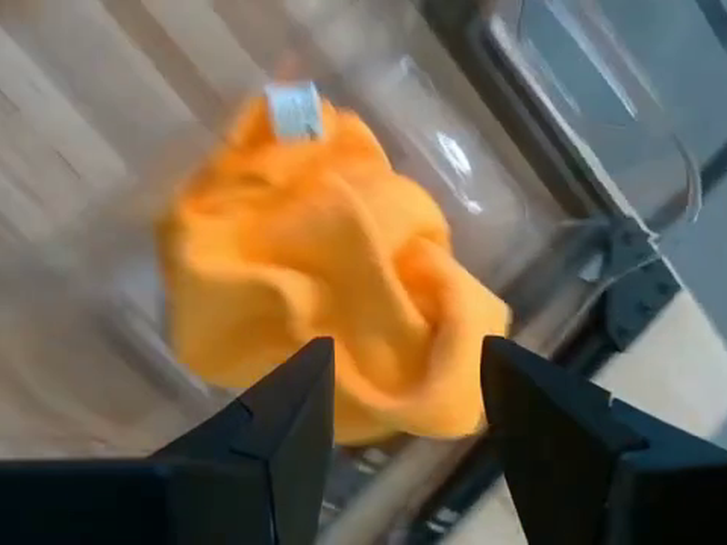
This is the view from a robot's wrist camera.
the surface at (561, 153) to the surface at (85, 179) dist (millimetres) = 270
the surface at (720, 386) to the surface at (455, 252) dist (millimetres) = 229
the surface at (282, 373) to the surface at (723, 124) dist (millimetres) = 1854
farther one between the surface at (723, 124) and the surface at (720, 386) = surface at (723, 124)
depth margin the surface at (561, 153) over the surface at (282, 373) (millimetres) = 219
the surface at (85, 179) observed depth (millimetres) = 249
